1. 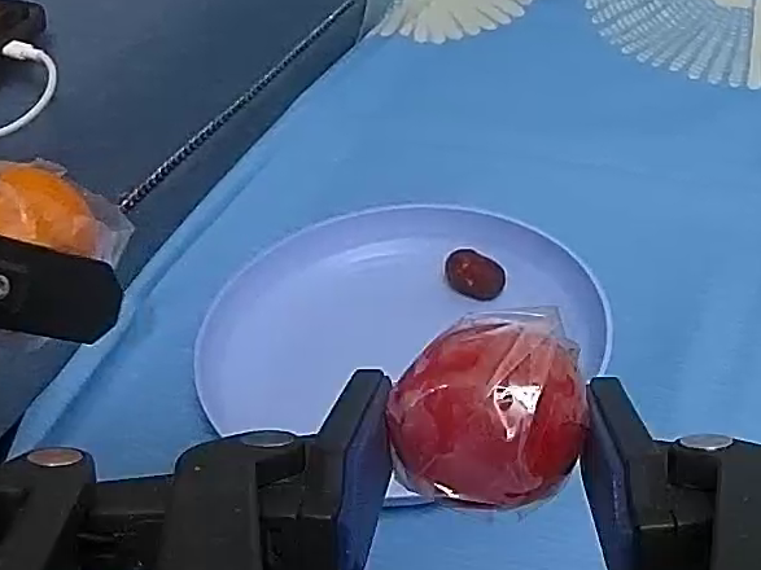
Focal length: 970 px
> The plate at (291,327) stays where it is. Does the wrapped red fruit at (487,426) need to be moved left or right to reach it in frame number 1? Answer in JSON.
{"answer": "left"}
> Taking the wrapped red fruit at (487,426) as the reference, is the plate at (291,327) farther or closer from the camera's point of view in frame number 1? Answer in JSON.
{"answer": "farther"}
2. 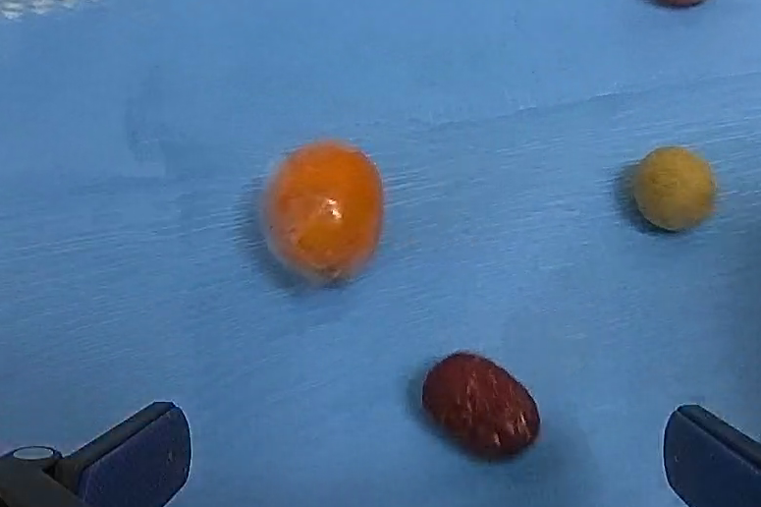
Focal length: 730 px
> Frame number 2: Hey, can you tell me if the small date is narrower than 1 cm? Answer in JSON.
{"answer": false}
